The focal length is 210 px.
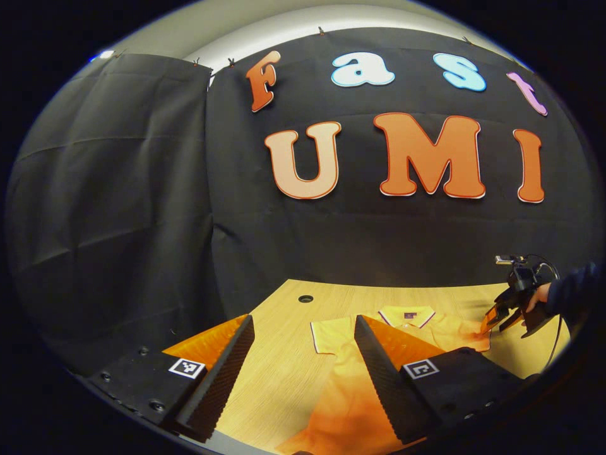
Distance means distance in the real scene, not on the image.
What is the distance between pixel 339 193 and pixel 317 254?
11.19 inches

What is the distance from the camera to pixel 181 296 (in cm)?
71.3

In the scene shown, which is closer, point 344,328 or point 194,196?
point 344,328

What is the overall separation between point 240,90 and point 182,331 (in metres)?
1.34

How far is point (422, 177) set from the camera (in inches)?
20.90

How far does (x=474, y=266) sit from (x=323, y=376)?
2.173ft

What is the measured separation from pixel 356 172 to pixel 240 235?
22.04 inches

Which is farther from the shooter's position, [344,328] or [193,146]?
[193,146]

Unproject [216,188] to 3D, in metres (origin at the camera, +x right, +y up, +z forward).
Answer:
(-0.397, 0.204, 0.856)

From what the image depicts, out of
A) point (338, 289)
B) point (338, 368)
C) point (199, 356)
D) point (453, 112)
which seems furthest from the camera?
point (338, 289)

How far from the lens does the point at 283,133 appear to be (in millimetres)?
689

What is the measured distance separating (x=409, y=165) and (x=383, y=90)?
0.35 meters

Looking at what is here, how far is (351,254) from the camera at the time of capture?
28.70 inches

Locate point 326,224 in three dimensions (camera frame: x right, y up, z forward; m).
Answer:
(0.086, 0.012, 0.732)

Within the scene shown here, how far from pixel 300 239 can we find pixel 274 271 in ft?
0.69

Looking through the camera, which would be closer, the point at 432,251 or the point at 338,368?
the point at 338,368

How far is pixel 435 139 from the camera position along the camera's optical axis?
48.7 centimetres

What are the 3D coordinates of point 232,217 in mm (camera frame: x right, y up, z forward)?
(-310, 53, 850)

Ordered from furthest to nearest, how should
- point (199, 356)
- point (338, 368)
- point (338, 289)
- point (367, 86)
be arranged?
point (338, 289), point (367, 86), point (338, 368), point (199, 356)

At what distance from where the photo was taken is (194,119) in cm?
79.3

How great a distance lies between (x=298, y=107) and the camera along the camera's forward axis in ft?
2.13

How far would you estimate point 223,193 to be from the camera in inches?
33.32

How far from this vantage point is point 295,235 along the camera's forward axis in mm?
793
